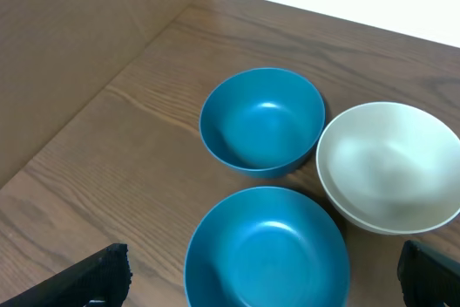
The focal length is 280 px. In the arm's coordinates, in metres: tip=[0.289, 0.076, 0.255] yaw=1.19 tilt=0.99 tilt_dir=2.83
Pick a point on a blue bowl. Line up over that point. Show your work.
Blue bowl: at (265, 253)
Going straight down, the gripper lands at: (279, 302)
Error right in the image ≈ -0.015 m
Error up in the image ≈ 0.054 m
Image right, in the arm's axes = (cos(yaw), sin(yaw)) = (cos(1.19), sin(1.19)) = (0.372, 0.928)
Image up, in the arm's axes = (-sin(yaw), cos(yaw)) = (-0.928, 0.372)
Move = error right * image right + error up * image up = -0.015 * (0.372, 0.928) + 0.054 * (-0.928, 0.372) = (-0.056, 0.006) m
New position = tip + move = (0.289, 0.076) + (-0.056, 0.006) = (0.233, 0.082) m
Length of the move = sqrt((-0.056)^2 + 0.006^2) = 0.056 m
Lined up before the move (within 0.02 m)? 0.056 >= 0.02, so no
